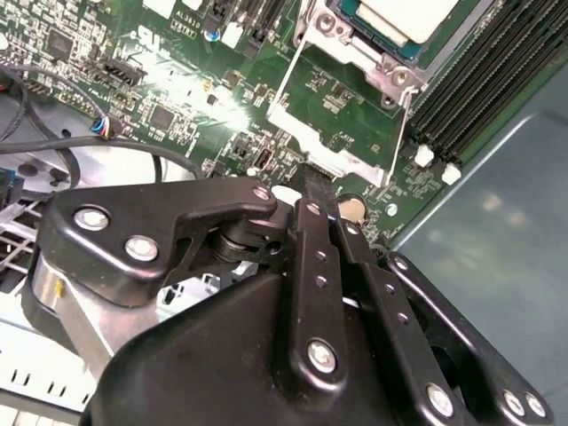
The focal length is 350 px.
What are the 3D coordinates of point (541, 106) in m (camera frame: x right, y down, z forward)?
(0.133, -0.054, 0.179)

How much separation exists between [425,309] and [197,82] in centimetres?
15.3

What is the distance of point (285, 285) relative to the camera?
84 mm

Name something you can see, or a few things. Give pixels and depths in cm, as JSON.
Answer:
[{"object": "silvery-grey square cpu", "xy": [404, 13], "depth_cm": 15.9}]

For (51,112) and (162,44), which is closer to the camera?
(162,44)

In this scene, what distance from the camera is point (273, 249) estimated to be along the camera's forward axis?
0.377ft

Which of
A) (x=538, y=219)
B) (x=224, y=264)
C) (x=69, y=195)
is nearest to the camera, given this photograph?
(x=69, y=195)

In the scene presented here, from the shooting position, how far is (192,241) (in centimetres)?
9.7

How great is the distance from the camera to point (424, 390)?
6.5cm

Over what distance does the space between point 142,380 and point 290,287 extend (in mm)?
37

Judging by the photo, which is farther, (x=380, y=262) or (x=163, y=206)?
(x=380, y=262)

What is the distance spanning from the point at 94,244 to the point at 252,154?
0.483 feet

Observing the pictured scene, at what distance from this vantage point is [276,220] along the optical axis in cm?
11.5

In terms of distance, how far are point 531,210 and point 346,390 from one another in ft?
0.462

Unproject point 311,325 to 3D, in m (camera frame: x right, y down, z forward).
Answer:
(0.005, 0.022, 0.067)

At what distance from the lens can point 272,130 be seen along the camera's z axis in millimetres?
198

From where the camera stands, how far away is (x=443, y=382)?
7.0 cm

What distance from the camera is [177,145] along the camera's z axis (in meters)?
0.204
